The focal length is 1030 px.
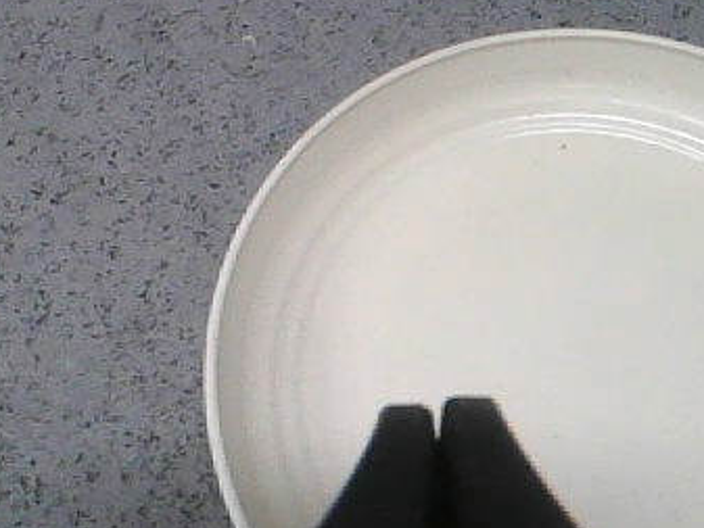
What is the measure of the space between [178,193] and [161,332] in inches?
1.80

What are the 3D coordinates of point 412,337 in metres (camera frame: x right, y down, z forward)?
(0.016, 0.020, 0.284)

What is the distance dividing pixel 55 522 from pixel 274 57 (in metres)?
0.156

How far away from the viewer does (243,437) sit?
257 millimetres

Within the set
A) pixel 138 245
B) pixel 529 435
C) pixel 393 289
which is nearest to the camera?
pixel 529 435

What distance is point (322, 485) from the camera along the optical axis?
263 millimetres

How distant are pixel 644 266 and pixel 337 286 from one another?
8.7 centimetres

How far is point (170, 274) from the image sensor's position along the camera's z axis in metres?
0.304

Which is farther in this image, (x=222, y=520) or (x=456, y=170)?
(x=456, y=170)

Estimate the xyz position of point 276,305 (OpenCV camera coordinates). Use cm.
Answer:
(-2.0, 1.1, 27.9)

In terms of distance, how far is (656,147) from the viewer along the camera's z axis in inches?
11.91

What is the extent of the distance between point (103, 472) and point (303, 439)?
53 millimetres

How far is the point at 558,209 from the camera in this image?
29.8 centimetres

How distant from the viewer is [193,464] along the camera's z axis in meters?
0.277

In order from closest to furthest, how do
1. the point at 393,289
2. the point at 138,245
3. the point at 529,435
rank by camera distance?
the point at 529,435, the point at 393,289, the point at 138,245

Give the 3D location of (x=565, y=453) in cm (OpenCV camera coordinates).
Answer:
(5.5, 4.9, 26.6)

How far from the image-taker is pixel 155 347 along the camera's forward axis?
293mm

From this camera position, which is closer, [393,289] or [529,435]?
[529,435]

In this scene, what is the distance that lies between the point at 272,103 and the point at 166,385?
9.7 cm

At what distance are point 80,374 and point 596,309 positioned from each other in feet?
0.465

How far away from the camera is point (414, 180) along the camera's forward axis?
0.301 meters

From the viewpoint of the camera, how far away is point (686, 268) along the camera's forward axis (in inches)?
11.31

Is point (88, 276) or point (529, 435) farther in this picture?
point (88, 276)
